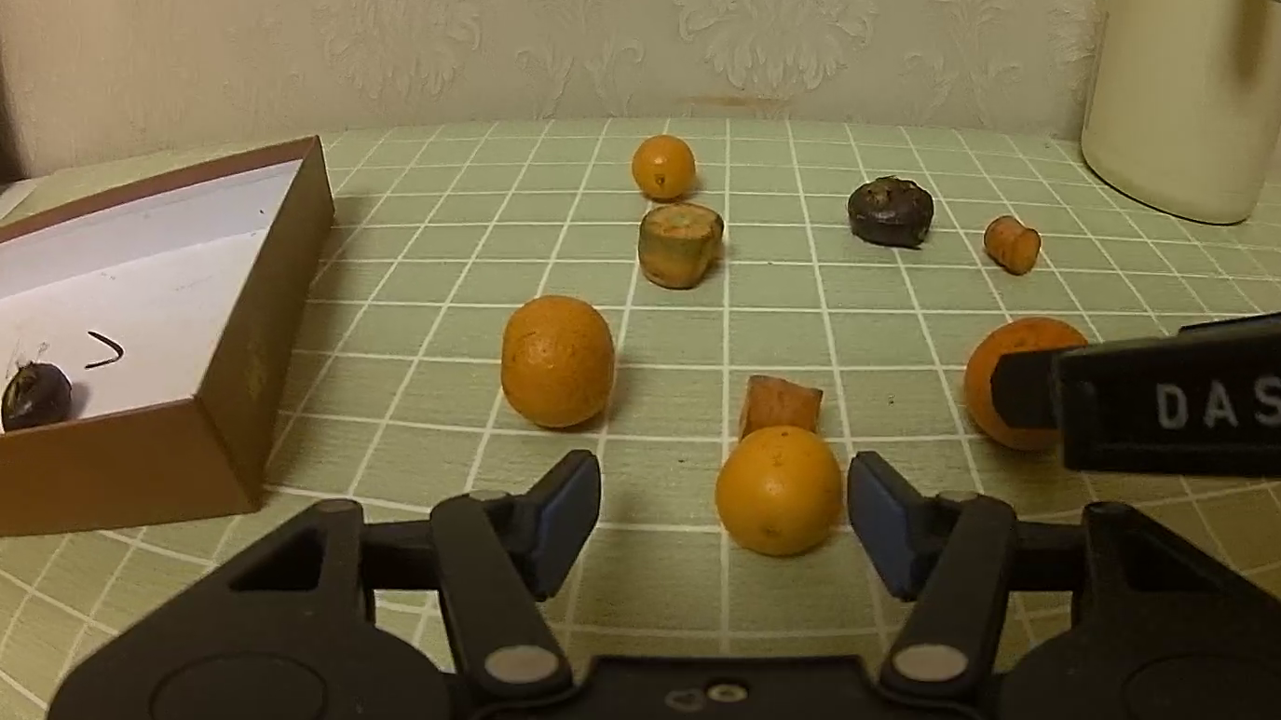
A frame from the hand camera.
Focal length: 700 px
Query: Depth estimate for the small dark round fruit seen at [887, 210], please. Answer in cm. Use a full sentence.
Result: Seen from the camera, the small dark round fruit seen at [887, 210] lies at a depth of 30.3 cm.
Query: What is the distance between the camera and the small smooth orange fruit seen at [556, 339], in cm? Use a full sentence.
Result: In this image, the depth of the small smooth orange fruit seen at [556, 339] is roughly 19.4 cm.
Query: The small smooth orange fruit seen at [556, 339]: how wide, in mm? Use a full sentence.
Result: Measured across, the small smooth orange fruit seen at [556, 339] comes to 33 mm.
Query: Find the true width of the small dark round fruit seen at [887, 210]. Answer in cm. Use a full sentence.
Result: The real width of the small dark round fruit seen at [887, 210] is roughly 3.9 cm.
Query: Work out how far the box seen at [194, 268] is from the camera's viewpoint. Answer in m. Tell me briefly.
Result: The box seen at [194, 268] sits 0.281 m from the camera.
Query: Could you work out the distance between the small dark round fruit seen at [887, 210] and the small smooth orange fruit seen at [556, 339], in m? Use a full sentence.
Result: The straight-line distance between the small dark round fruit seen at [887, 210] and the small smooth orange fruit seen at [556, 339] is 0.170 m.
